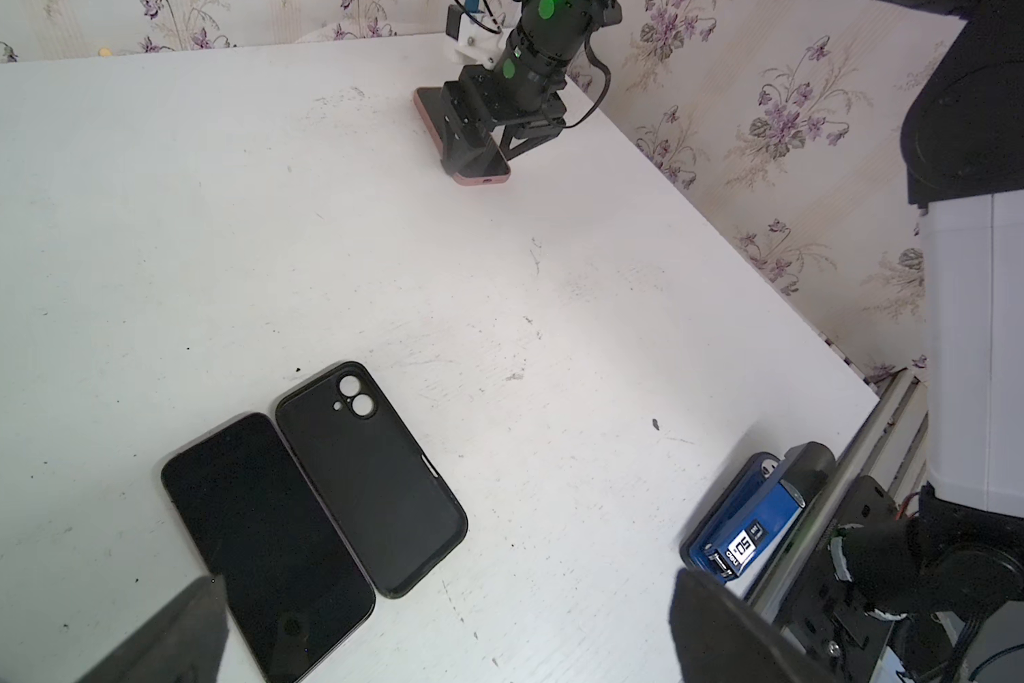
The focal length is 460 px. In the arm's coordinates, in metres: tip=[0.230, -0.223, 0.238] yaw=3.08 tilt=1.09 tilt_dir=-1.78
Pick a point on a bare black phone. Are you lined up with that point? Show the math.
Bare black phone: pixel (267, 550)
Spot straight below the gripper: (353, 648)
Gap right in the image ~ -0.059 m
Gap up in the image ~ 0.047 m
Image right, in the arm's axes = (cos(yaw), sin(yaw)) = (cos(3.08), sin(3.08)) = (-0.998, 0.062)
Image up, in the arm's axes = (-sin(yaw), cos(yaw)) = (-0.062, -0.998)
Move = gap right * image right + gap up * image up = -0.059 * (-0.998, 0.062) + 0.047 * (-0.062, -0.998) = (0.056, -0.051) m
Target = tip + move = (0.230, -0.223) + (0.056, -0.051) = (0.286, -0.274) m
Length of the move = sqrt(0.056**2 + (-0.051)**2) = 0.076 m
Lined up (within 0.02 m)? 0.076 >= 0.02, so no
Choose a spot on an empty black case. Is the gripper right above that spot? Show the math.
Empty black case: pixel (374, 478)
Spot straight below the gripper: (353, 648)
Gap right in the image ~ 0.003 m
Gap up in the image ~ 0.096 m
Image right, in the arm's axes = (cos(yaw), sin(yaw)) = (cos(3.08), sin(3.08)) = (-0.998, 0.062)
Image up, in the arm's axes = (-sin(yaw), cos(yaw)) = (-0.062, -0.998)
Move = gap right * image right + gap up * image up = 0.003 * (-0.998, 0.062) + 0.096 * (-0.062, -0.998) = (-0.009, -0.096) m
Target = tip + move = (0.230, -0.223) + (-0.009, -0.096) = (0.221, -0.319) m
Length of the move = sqrt((-0.009)**2 + (-0.096)**2) = 0.096 m
Lined up (within 0.02 m)? 0.096 >= 0.02, so no
